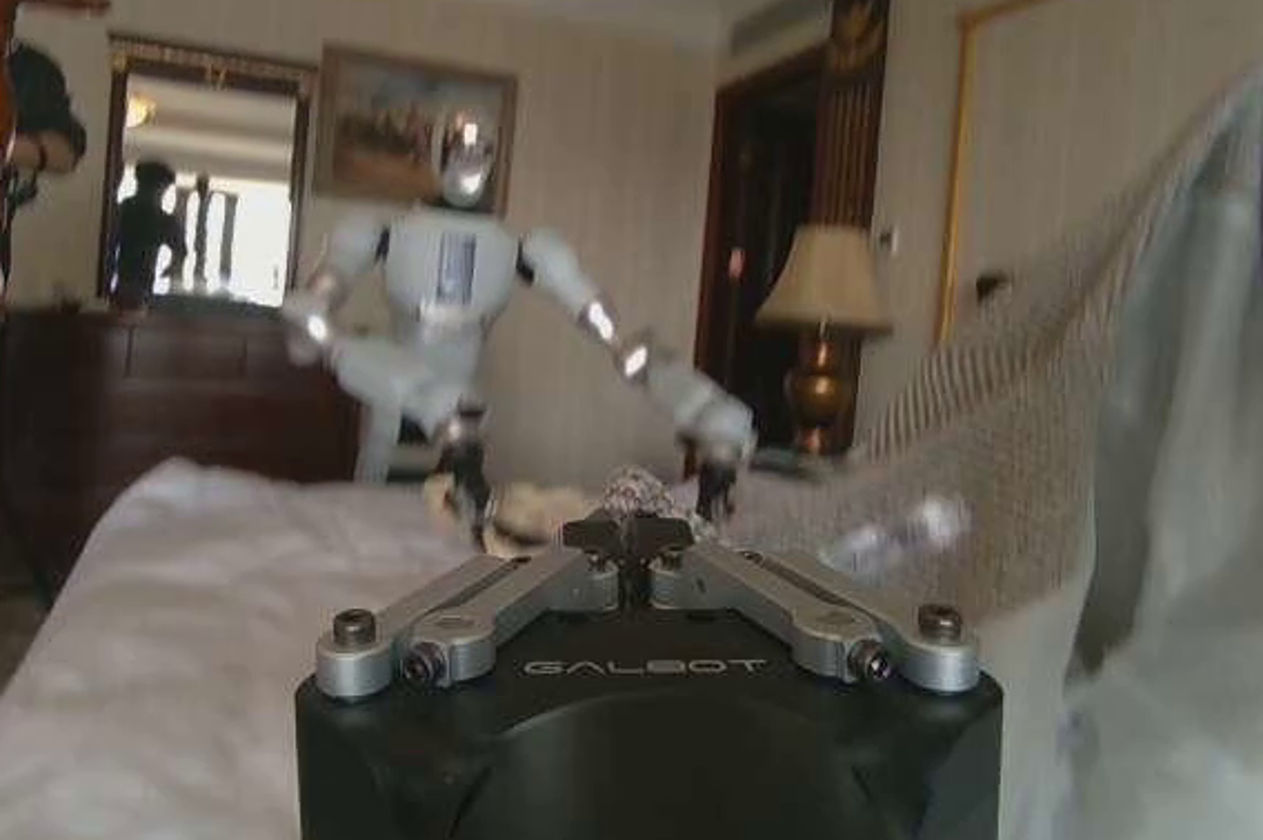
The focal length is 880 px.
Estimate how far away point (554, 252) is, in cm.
196.1
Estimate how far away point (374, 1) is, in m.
3.570
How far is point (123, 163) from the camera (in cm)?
323.3
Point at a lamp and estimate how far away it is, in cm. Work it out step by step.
Position in the image: (826, 290)
Endpoints: (789, 397), (865, 231)
Size in pixels = √((865 - 789)² + (397 - 231)²) = 183 px
Actual size ≈ 58.1 cm
Distance from the camera = focal length · actual size / size in pixels = 880 · 58.1 / 183 = 279.4 cm
